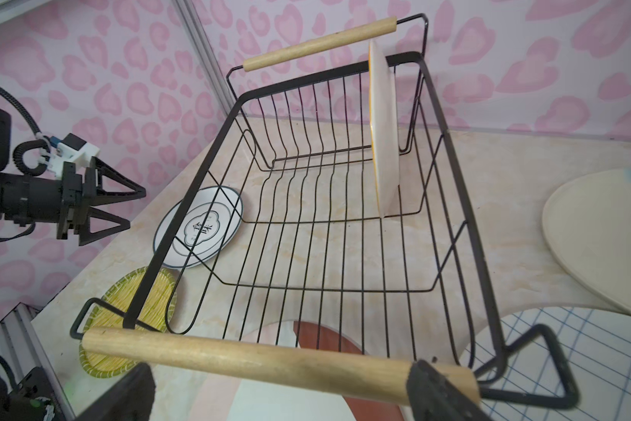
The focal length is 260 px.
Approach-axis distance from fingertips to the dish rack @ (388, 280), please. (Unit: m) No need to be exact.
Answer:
0.22 m
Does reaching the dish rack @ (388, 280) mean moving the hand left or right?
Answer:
Right
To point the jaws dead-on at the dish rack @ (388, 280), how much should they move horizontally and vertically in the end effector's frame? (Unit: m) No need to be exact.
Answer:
0.15 m right, then 0.13 m down
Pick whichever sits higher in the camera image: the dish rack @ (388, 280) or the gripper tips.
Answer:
The dish rack @ (388, 280)
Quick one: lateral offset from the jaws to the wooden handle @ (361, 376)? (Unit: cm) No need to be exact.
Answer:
4 cm right
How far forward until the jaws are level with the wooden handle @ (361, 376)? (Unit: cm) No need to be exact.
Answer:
2 cm
